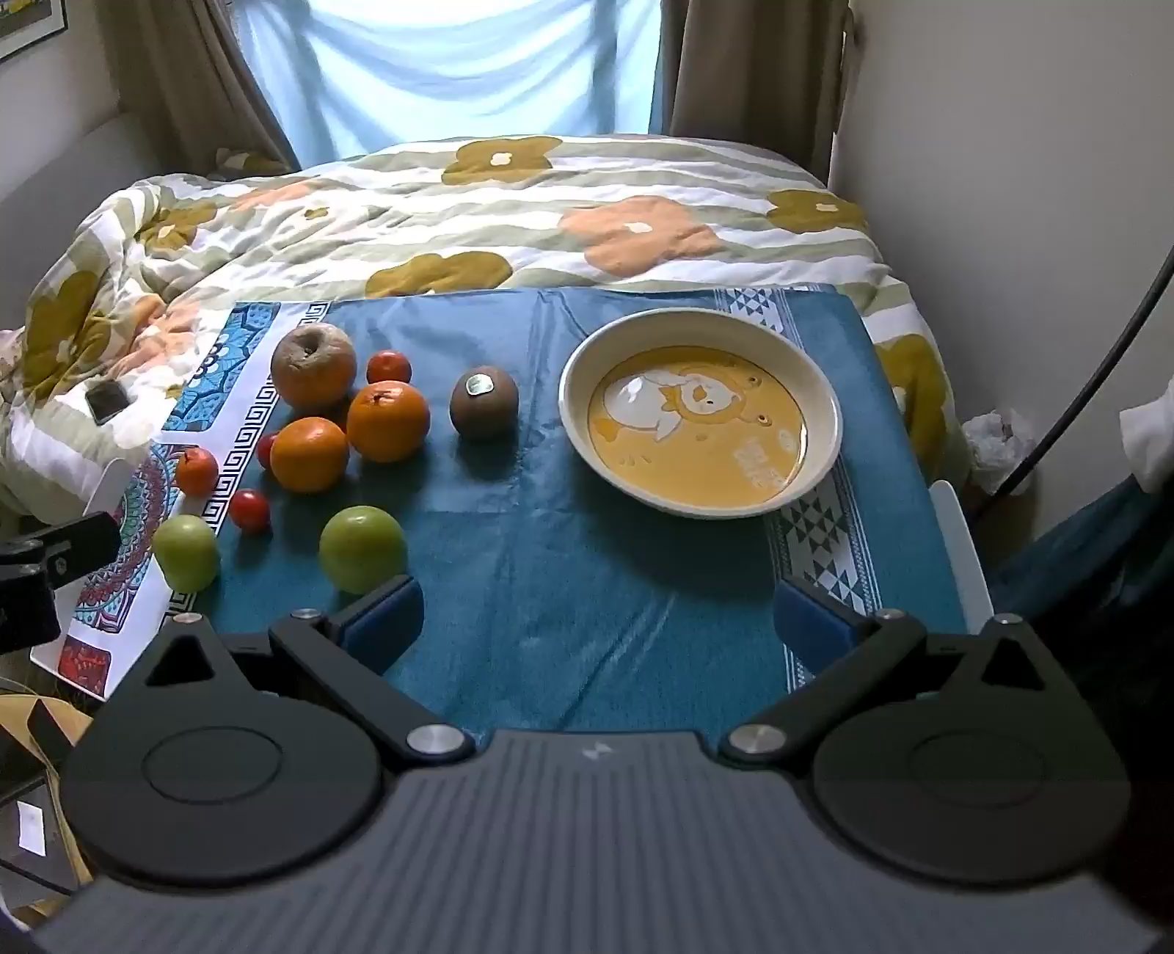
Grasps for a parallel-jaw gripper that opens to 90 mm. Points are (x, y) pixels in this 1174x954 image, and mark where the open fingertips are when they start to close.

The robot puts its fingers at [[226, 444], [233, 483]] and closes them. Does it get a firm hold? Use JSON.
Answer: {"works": false, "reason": "misses"}

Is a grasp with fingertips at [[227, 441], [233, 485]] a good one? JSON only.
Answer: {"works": false, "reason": "misses"}

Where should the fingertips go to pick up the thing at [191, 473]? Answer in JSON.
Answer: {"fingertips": [[171, 489], [229, 473]]}

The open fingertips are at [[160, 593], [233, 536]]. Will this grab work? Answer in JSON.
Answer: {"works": true}

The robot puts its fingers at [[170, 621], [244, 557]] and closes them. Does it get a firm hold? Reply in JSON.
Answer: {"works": false, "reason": "slips"}

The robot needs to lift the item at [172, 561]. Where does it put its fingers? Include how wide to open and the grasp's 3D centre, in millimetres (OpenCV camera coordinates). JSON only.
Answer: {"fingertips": [[165, 602], [226, 523]], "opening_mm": 75, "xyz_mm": [-275, 78, 299]}

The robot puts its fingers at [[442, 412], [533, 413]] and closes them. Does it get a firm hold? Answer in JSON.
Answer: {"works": true}

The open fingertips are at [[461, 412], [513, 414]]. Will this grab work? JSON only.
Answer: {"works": false, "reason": "too_narrow"}

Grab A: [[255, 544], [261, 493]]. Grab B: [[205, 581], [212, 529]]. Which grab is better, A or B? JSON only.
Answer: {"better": "A", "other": "misses"}

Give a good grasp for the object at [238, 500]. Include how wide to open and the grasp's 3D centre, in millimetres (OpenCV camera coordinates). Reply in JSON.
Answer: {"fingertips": [[224, 514], [288, 522]], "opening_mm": 62, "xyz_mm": [-242, 49, 335]}

